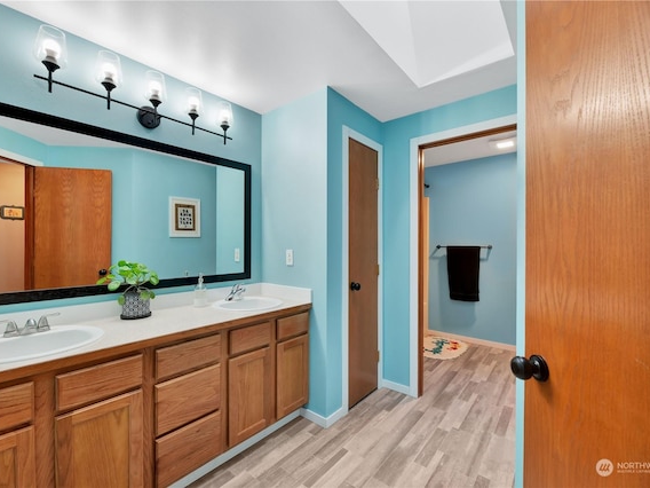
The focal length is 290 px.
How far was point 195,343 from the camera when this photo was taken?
59.2 inches

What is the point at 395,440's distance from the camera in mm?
1935

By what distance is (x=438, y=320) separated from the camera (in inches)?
164

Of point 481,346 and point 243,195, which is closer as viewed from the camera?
point 243,195

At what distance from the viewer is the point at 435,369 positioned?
10.0 feet

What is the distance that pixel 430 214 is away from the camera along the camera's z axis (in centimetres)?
423

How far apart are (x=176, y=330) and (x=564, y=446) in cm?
148

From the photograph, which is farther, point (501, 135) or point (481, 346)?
point (481, 346)

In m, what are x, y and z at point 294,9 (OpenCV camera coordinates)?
(-0.15, -1.13, 1.39)

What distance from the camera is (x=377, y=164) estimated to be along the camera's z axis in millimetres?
2660

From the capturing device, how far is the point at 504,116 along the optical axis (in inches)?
84.4

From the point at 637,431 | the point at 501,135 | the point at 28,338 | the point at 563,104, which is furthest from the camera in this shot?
the point at 501,135

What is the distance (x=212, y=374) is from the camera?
158cm

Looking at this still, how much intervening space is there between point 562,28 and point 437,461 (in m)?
2.08

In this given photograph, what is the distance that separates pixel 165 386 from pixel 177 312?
1.66ft

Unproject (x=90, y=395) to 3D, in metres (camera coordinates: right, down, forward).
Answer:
(-0.97, 0.63, 1.16)

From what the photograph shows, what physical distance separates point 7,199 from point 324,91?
1919 mm

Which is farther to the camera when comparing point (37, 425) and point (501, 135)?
point (501, 135)

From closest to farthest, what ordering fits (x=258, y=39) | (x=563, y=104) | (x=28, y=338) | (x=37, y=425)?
1. (x=563, y=104)
2. (x=37, y=425)
3. (x=28, y=338)
4. (x=258, y=39)

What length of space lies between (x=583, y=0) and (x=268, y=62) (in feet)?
5.21

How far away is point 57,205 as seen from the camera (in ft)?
4.94

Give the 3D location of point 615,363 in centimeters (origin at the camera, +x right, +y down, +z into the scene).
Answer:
(55, 23, 58)

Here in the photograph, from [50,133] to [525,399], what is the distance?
2.32 meters
